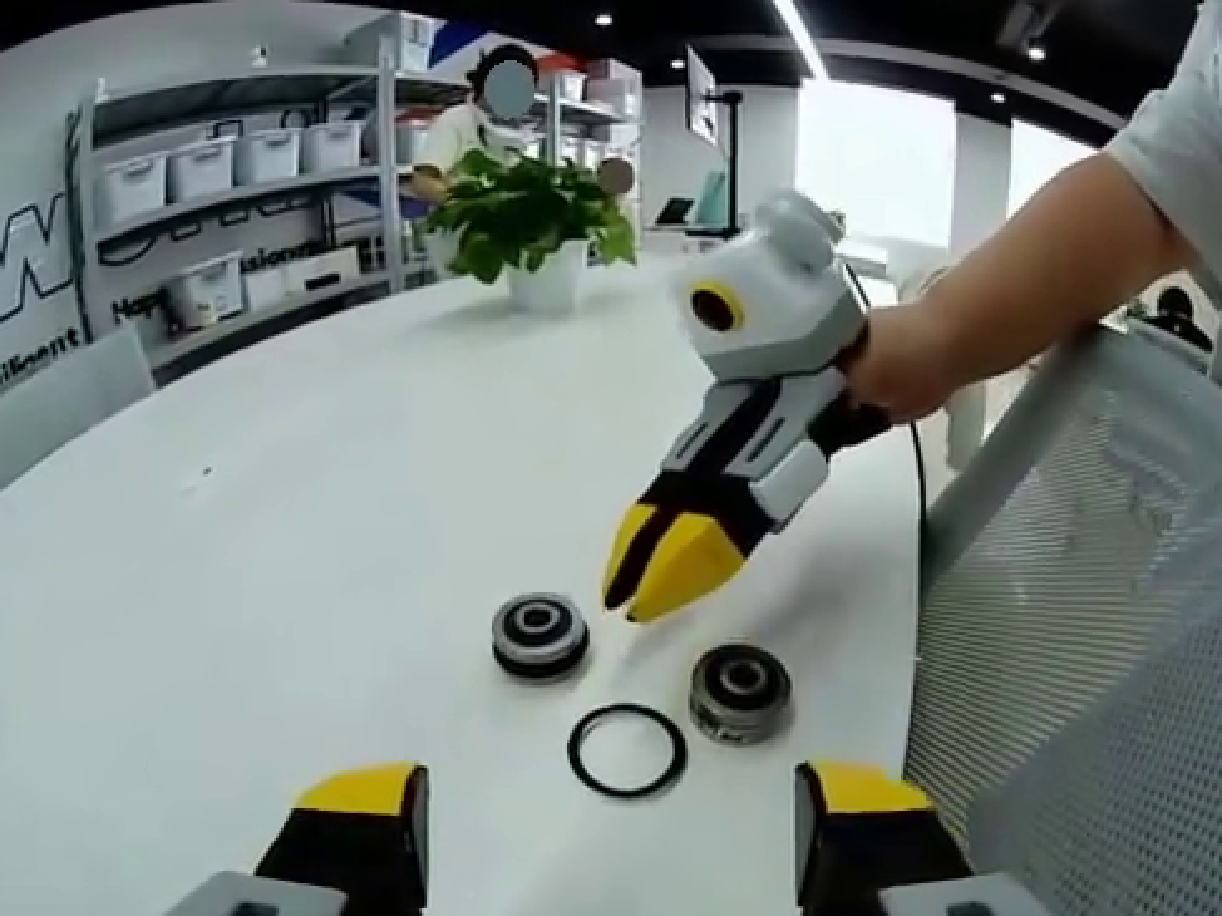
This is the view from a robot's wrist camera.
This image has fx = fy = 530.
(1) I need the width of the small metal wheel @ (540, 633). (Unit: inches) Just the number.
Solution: 1.7
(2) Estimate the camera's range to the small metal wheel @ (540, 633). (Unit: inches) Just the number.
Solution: 8.8
